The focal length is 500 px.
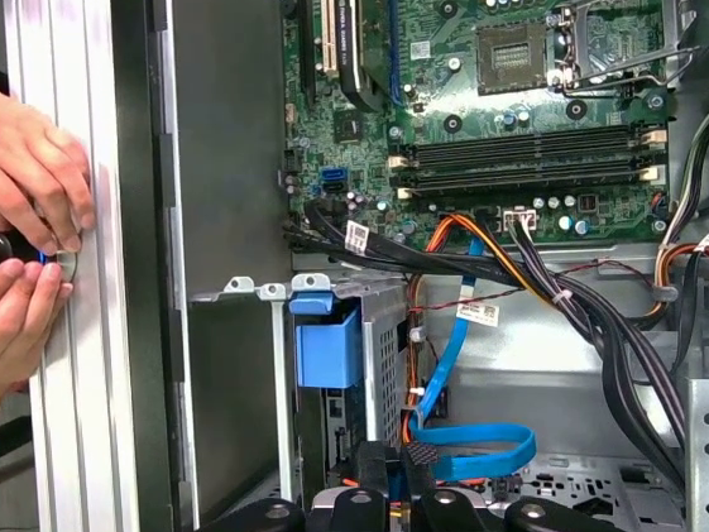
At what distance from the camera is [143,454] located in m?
0.220

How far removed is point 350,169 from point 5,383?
1.285 ft

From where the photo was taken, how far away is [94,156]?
0.452m

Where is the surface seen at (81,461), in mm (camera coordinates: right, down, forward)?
(-256, 184, 468)

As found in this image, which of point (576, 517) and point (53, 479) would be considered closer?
point (576, 517)

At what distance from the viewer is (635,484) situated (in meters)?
0.297

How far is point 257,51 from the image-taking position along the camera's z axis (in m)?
0.331

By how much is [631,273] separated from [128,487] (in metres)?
0.444

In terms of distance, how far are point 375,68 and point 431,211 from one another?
9.6cm

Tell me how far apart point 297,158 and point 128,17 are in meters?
0.155

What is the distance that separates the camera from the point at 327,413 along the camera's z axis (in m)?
0.215

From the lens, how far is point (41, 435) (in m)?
0.478

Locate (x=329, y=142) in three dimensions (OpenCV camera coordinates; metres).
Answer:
(-0.018, -0.088, 0.357)

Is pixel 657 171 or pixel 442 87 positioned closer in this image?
pixel 657 171

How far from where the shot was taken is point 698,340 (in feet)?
0.773

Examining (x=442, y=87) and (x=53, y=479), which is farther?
(x=53, y=479)

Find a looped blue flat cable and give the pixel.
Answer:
(477, 466)

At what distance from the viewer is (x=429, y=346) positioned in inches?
12.40
